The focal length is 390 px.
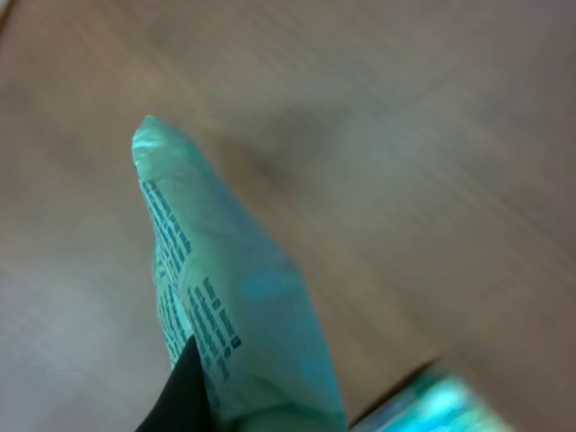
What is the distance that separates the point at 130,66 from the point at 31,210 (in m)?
0.111

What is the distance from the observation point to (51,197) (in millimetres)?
232

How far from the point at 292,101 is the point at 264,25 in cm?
4.6

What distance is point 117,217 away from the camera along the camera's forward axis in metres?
0.235

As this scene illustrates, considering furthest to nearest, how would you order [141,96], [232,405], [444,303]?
[444,303] > [141,96] > [232,405]

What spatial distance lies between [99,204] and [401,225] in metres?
0.186

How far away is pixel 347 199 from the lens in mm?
237

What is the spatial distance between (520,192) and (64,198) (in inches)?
10.84

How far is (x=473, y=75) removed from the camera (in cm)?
22.9

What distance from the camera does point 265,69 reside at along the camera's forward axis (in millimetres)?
226

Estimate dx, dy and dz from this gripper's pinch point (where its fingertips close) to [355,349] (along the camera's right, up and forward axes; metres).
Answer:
(0.052, -0.049, 0.155)

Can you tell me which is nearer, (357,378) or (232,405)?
(232,405)

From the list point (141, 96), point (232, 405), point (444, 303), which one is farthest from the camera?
point (444, 303)

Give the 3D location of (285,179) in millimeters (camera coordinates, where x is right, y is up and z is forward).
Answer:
(-2, 22, 234)

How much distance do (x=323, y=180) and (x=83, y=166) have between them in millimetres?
148

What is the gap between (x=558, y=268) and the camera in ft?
0.803

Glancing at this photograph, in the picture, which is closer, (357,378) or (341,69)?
(341,69)

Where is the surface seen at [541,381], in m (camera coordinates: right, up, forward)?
(0.154, -0.101, 0.254)

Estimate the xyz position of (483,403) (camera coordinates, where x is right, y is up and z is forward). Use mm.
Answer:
(121, -117, 255)

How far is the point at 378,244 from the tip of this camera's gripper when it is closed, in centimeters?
16.0

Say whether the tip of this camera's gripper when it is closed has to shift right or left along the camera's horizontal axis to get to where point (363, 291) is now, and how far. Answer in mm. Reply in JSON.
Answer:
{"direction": "right", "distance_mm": 55}

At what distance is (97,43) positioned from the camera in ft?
0.725

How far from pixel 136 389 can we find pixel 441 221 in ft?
0.728

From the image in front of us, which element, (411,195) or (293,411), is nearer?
(293,411)

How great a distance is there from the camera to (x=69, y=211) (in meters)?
0.234

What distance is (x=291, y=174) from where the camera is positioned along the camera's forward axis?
234 mm

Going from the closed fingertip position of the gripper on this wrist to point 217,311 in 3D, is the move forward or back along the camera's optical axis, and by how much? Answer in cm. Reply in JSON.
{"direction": "back", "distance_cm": 1.7}
